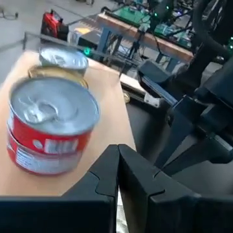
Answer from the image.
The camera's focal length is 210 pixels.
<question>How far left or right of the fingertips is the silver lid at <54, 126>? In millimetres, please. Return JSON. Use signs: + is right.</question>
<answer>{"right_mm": -50}</answer>
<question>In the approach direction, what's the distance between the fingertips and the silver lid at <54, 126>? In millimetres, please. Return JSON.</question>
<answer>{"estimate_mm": 71}</answer>
